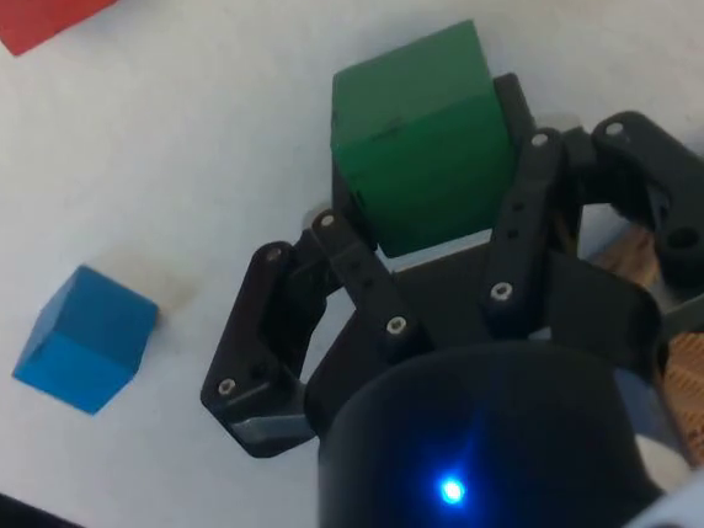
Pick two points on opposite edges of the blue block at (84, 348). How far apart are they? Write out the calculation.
Real span ≈ 6.8 cm
Edges: (60, 400), (116, 283)
Span in the image = √((116 - 60)² + (400 - 283)²) = 130 px
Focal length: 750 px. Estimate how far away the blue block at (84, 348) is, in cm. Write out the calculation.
Distance = focal length · real span / span in the image = 750 · 6.8 / 130 = 39.2 cm
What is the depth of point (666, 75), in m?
0.314
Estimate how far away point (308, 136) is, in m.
0.344
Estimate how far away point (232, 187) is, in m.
0.366
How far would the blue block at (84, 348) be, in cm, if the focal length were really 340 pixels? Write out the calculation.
Distance = focal length · real span / span in the image = 340 · 6.8 / 130 = 17.8 cm
